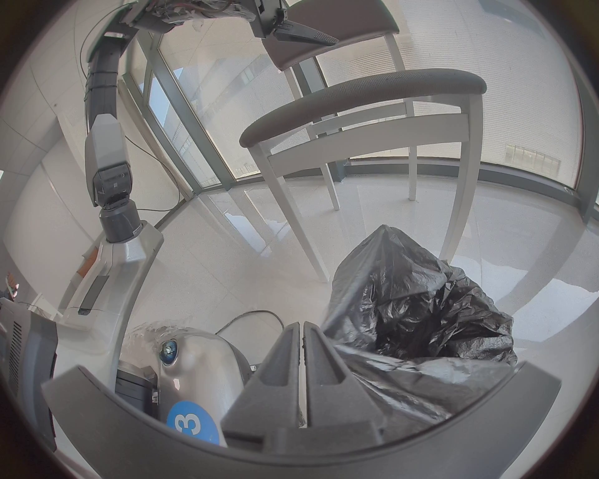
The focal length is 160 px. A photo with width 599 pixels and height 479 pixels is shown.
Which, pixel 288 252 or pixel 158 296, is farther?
pixel 158 296

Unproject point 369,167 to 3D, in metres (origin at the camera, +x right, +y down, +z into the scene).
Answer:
(0.393, -0.393, 0.804)

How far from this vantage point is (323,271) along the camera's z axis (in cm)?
45.1

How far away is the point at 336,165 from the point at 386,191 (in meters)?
0.322

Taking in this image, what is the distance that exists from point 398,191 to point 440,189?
0.630 feet

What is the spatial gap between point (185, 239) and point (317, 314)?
4.566 feet

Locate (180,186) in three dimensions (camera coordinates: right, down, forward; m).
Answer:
(-2.213, -0.974, 2.525)

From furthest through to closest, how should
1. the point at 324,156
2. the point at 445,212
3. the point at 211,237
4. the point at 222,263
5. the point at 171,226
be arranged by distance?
the point at 171,226, the point at 211,237, the point at 222,263, the point at 445,212, the point at 324,156

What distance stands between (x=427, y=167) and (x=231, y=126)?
4.973ft

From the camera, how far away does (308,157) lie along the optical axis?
9.22 inches

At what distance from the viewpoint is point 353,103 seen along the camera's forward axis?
14.5cm

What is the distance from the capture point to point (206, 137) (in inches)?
55.68

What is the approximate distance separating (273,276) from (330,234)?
0.276 m

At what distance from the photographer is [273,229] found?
2.697 ft

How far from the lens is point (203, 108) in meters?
1.166

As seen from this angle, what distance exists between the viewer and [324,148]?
0.715 ft

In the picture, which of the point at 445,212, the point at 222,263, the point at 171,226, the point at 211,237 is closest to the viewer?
the point at 445,212

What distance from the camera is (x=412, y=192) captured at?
1.818ft

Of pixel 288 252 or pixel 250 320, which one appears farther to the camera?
pixel 288 252

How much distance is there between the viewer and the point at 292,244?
679 mm

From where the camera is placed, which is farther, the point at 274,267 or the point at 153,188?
the point at 153,188

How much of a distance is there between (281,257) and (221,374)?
1.608 ft

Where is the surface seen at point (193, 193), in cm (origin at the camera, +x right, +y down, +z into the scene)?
(-200.7, -87.0, 266.6)
